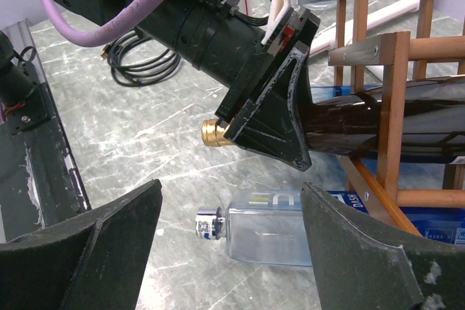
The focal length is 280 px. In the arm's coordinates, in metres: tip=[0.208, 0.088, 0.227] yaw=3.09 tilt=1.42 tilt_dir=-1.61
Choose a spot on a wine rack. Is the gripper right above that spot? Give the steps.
Wine rack: pixel (388, 50)
Spot straight below the gripper: (253, 250)
Offset right in the image ≈ 0.104 m
Offset up in the image ≈ 0.089 m
Image right, in the arm's axes = (cos(yaw), sin(yaw)) = (cos(3.09), sin(3.09)) = (-0.999, 0.052)
Image up, in the arm's axes = (-sin(yaw), cos(yaw)) = (-0.052, -0.999)
Move = offset right × image right + offset up × image up = 0.104 × (-0.999, 0.052) + 0.089 × (-0.052, -0.999) = (-0.109, -0.084) m
New position = tip + move = (0.208, 0.088) + (-0.109, -0.084) = (0.099, 0.004) m
Length of the move = √((-0.109)² + (-0.084)²) = 0.138 m
Lined up (within 0.02 m)? 0.138 ≥ 0.02, so no
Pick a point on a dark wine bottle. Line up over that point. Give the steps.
Dark wine bottle: pixel (456, 108)
Spot straight below the gripper: (253, 250)
Offset right in the image ≈ 0.169 m
Offset up in the image ≈ 0.081 m
Image right, in the arm's axes = (cos(yaw), sin(yaw)) = (cos(3.09), sin(3.09)) = (-0.999, 0.052)
Image up, in the arm's axes = (-sin(yaw), cos(yaw)) = (-0.052, -0.999)
Move = offset right × image right + offset up × image up = 0.169 × (-0.999, 0.052) + 0.081 × (-0.052, -0.999) = (-0.173, -0.072) m
New position = tip + move = (0.208, 0.088) + (-0.173, -0.072) = (0.035, 0.016) m
Length of the move = √((-0.173)² + (-0.072)²) = 0.187 m
Lined up before the move (within 0.02 m)? 0.187 ≥ 0.02, so no
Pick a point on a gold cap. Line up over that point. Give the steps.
Gold cap: pixel (213, 132)
Spot straight below the gripper: (253, 250)
Offset right in the image ≈ -0.031 m
Offset up in the image ≈ 0.100 m
Image right, in the arm's axes = (cos(yaw), sin(yaw)) = (cos(3.09), sin(3.09)) = (-0.999, 0.052)
Image up, in the arm's axes = (-sin(yaw), cos(yaw)) = (-0.052, -0.999)
Move = offset right × image right + offset up × image up = -0.031 × (-0.999, 0.052) + 0.100 × (-0.052, -0.999) = (0.026, -0.102) m
New position = tip + move = (0.208, 0.088) + (0.026, -0.102) = (0.234, -0.014) m
Length of the move = √(0.026² + (-0.102)²) = 0.105 m
Lined up before the move (within 0.02 m)? 0.105 ≥ 0.02, so no
